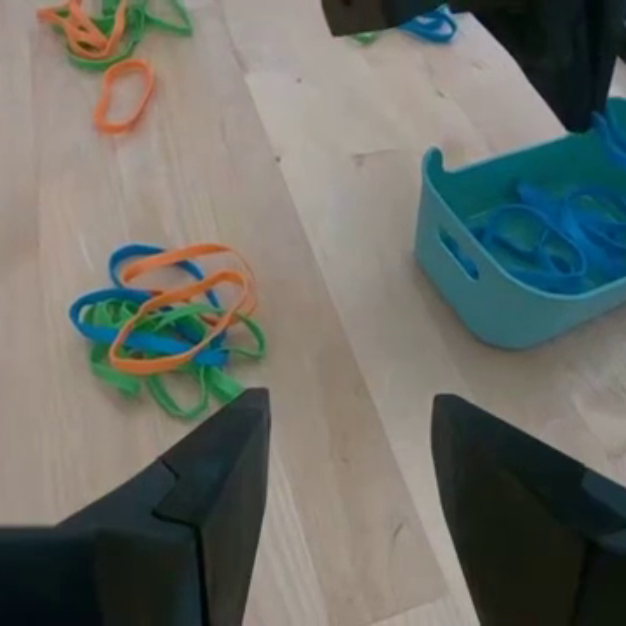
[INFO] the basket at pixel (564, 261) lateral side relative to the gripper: Right.
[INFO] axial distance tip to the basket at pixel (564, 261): 19.8 centimetres.
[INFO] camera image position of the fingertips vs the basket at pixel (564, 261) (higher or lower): Lower.
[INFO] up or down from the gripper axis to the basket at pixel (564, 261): Down.
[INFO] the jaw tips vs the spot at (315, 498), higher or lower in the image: Higher.
